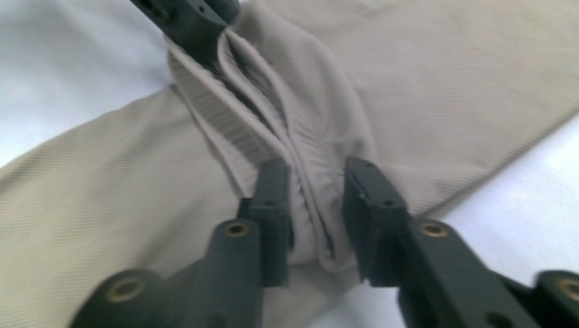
point (154, 47) rearward offset from point (284, 149) ... 0.062 meters
direct distance point (154, 47)–point (522, 15) ... 0.225 meters
camera-to-point (321, 170) distance ... 0.107 meters
point (178, 170)/point (522, 15) closer to camera ... point (178, 170)
distance between point (284, 149) and point (284, 256) ... 0.046 meters
nearest pick (point (172, 215), point (284, 256)) ... point (284, 256)
straight-line distance point (178, 170) to point (321, 170) ... 0.055 meters
